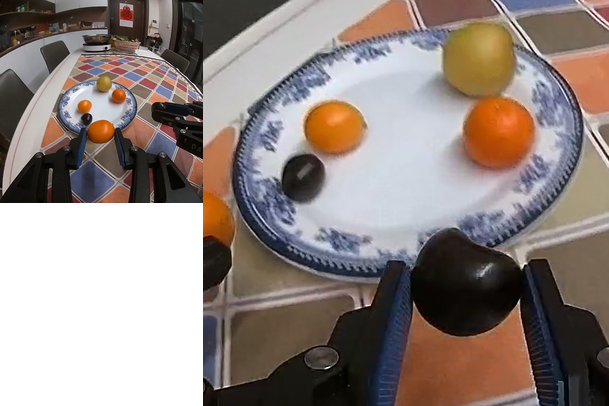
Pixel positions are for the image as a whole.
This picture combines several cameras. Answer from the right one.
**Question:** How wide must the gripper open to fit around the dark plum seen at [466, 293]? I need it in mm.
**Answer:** 29 millimeters

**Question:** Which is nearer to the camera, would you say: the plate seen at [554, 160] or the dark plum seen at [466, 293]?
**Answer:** The dark plum is nearer the lens.

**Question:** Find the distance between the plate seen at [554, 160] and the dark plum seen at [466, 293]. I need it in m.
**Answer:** Somewhere around 0.144 meters.

